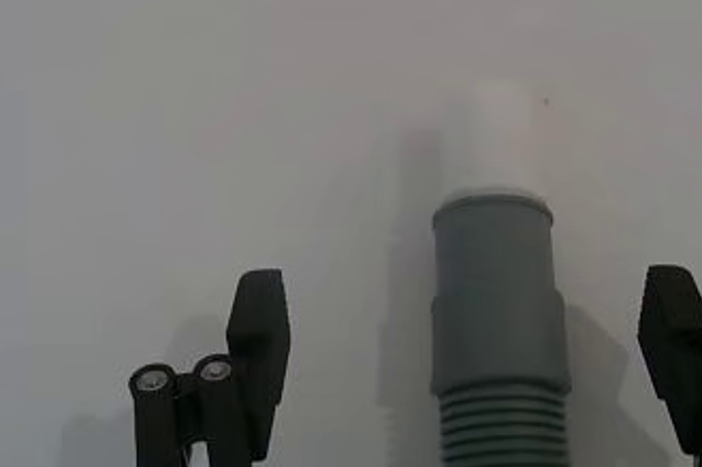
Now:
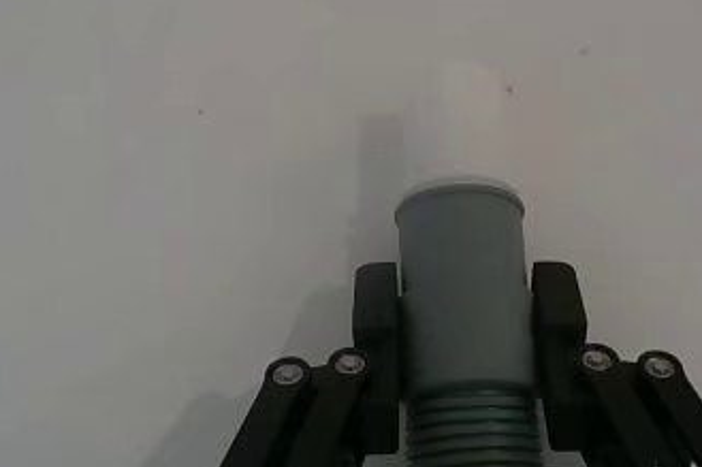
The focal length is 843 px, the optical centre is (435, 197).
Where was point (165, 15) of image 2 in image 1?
[217, 40]
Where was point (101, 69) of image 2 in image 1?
[159, 91]
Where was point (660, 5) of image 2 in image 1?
[685, 19]
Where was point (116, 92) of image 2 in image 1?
[173, 113]
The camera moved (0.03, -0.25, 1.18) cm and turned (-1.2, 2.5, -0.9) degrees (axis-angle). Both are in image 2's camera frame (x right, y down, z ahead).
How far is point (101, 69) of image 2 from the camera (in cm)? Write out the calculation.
Same point in image 1: (159, 91)
Lens distortion: small
Without the rotation = (159, 91) rotated by (1.2, -2.5, 0.9) degrees = (119, 67)
Disparity in x = 119 - 101 = 18 px
Pixels from centre = 119 - 435 = -316 px
Depth = (focal length * move right - pixels from centre * move ahead) / disparity = (843 * 0.03 - (-316) * 1.18) / 18 = (25.29 - (-372.88)) / 18 = 398.17 / 18 = 22.1 cm
